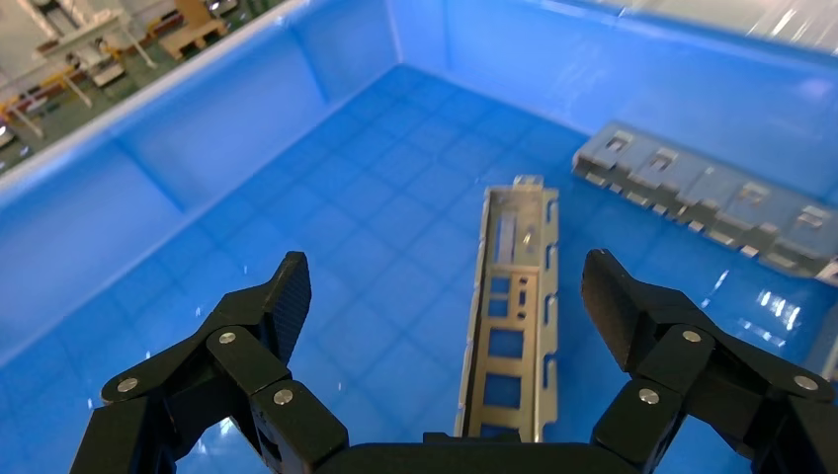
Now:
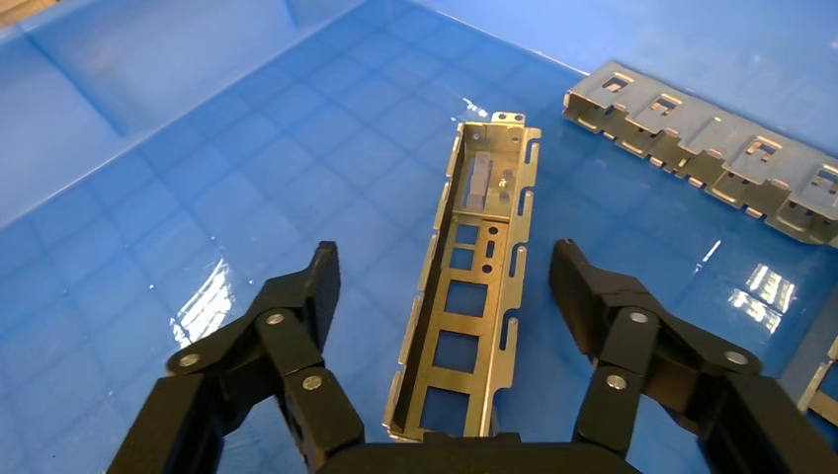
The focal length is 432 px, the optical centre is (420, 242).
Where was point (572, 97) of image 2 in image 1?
[580, 156]
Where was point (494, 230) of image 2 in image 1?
[524, 280]
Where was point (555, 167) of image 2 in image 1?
[571, 219]
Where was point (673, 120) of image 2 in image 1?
[671, 174]
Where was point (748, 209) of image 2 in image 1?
[742, 250]
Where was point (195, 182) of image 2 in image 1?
[251, 249]
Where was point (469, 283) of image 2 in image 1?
[507, 330]
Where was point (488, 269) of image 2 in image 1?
[523, 315]
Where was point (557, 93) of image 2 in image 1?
[568, 153]
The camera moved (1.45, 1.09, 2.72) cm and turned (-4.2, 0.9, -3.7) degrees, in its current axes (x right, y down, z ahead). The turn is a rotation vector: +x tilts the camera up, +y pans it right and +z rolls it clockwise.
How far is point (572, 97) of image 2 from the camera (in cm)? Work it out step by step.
In image 1: (580, 156)
Lens distortion: small
Without the rotation = (580, 156) rotated by (4.2, -0.9, 3.7) degrees = (581, 134)
Shift in y = 134 - 97 = 37 px
Pixels from centre = 134 - 242 = -108 px
Depth = (focal length * move down - pixels from centre * move ahead) / shift = (432 * 1.09 - (-108) * 2.72) / 37 = (470.88 - (-293.76)) / 37 = 764.64 / 37 = 20.7 cm
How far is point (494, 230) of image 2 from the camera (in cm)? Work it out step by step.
In image 1: (524, 280)
Lens distortion: small
Without the rotation = (524, 280) rotated by (4.2, -0.9, 3.7) degrees = (515, 255)
Shift in y = 255 - 230 = 25 px
Pixels from centre = 255 - 242 = 13 px
Depth = (focal length * move down - pixels from centre * move ahead) / shift = (432 * 1.09 - 13 * 2.72) / 25 = (470.88 - 35.36) / 25 = 435.52 / 25 = 17.4 cm
